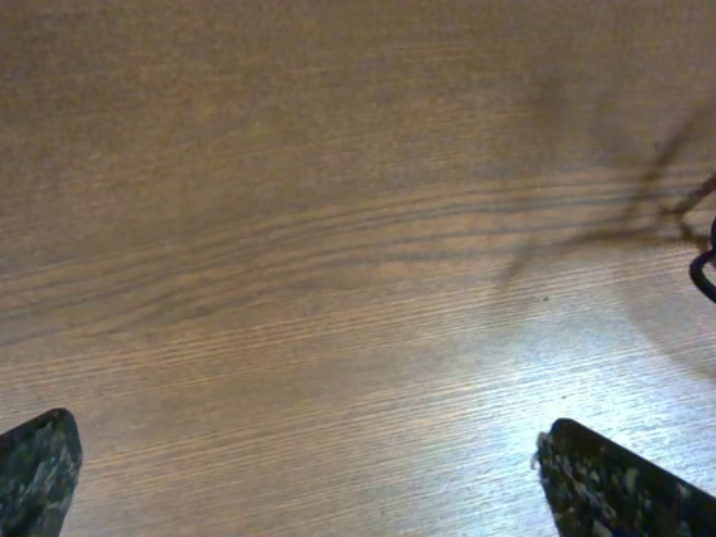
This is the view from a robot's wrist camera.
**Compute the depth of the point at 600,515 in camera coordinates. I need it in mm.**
The depth is 83 mm.

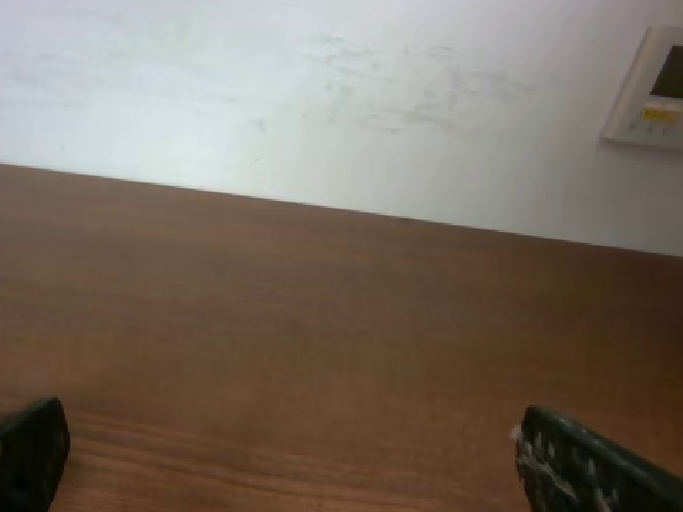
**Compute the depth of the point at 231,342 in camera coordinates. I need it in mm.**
The depth is 361 mm.

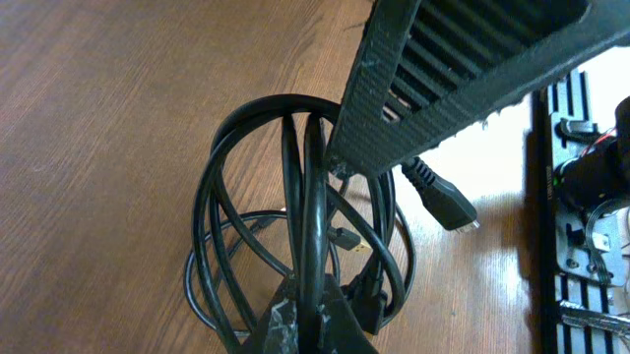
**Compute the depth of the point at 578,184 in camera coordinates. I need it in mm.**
The depth is 331 mm.

